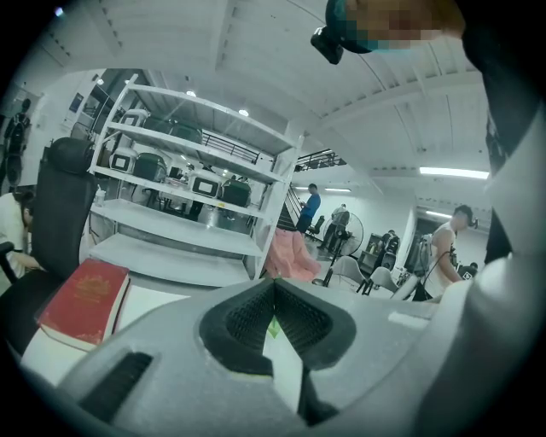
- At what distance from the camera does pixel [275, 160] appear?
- Approximately 6.1 feet.
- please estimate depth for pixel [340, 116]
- Close to 5.1 feet.
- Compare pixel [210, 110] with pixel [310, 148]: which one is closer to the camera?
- Pixel [210, 110] is in front.
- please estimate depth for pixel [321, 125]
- Depth: 6.4 feet.
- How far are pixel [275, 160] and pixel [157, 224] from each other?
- Roughly 5.6 feet.
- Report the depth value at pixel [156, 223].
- The camera is 3.5 feet from pixel [156, 223].
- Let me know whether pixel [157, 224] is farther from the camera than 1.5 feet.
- Yes.
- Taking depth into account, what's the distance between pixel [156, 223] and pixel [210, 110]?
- About 4.1 feet.
